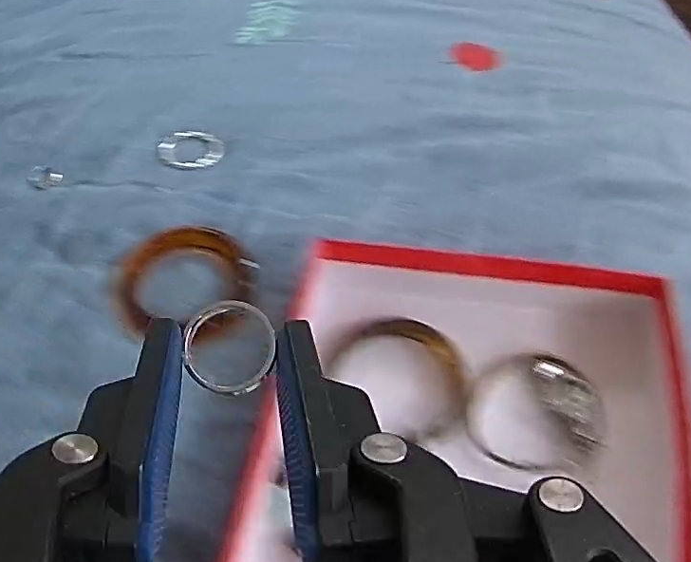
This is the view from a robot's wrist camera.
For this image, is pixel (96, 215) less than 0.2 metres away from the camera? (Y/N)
N.
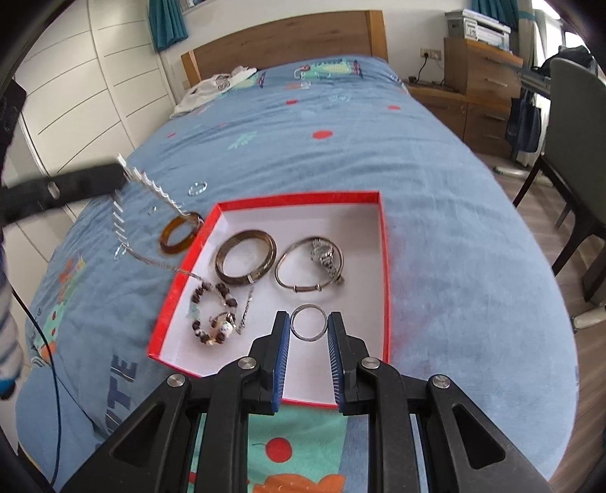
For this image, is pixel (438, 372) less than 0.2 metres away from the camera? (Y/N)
Y.
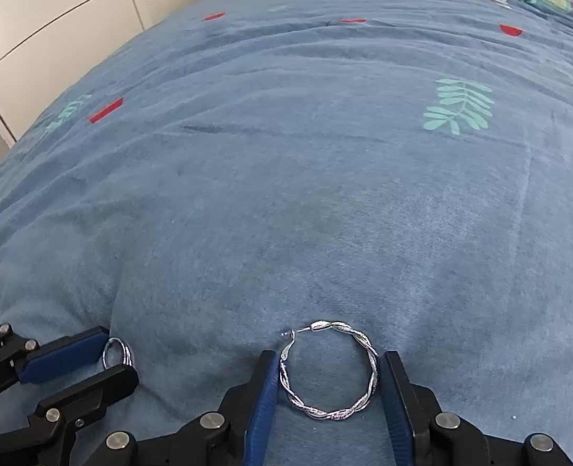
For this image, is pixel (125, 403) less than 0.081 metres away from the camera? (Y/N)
N.
